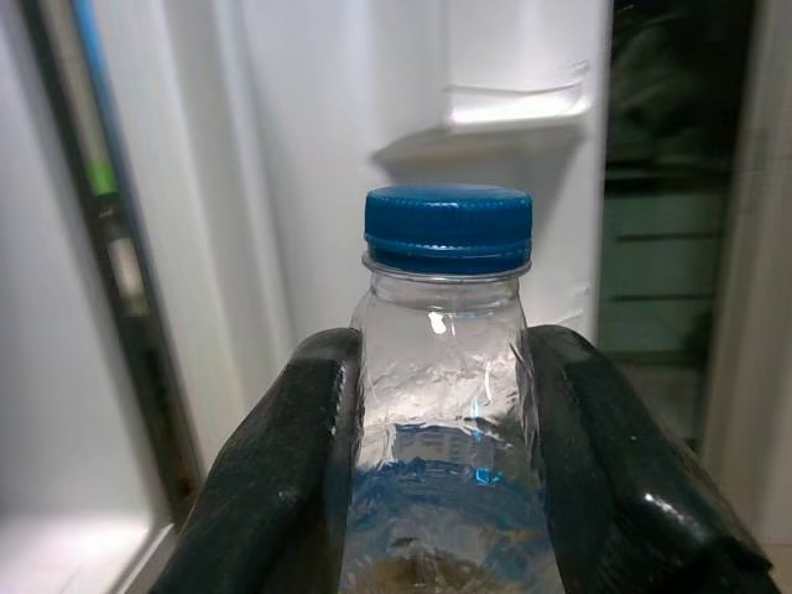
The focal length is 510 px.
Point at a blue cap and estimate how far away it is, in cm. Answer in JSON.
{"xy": [446, 223], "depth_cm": 7.4}
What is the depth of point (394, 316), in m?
0.087
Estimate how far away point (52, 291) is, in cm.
29.6
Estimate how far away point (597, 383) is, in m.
0.073
